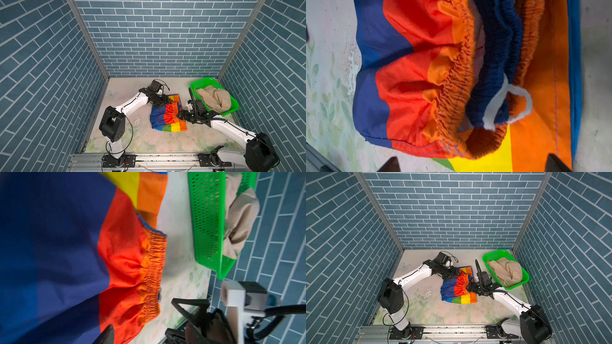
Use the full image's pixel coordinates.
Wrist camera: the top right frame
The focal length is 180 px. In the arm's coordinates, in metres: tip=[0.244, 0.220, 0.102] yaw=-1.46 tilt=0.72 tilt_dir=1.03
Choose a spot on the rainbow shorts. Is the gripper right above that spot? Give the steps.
Rainbow shorts: at (421, 30)
Where the gripper would land: (502, 129)
Error right in the image ≈ -0.068 m
Error up in the image ≈ 0.072 m
Image right, in the arm's axes = (cos(yaw), sin(yaw)) = (cos(-1.46), sin(-1.46)) = (0.111, -0.994)
Image up, in the arm's axes = (-sin(yaw), cos(yaw)) = (0.994, 0.111)
Move = error right · image right + error up · image up = -0.068 · (0.111, -0.994) + 0.072 · (0.994, 0.111) = (0.064, 0.076) m
Goal = tip + move = (0.244, 0.220) + (0.064, 0.076) = (0.308, 0.296) m
Distance to move = √(0.064² + 0.076²) = 0.099 m
Lined up (within 0.02 m)? 0.099 ≥ 0.02, so no
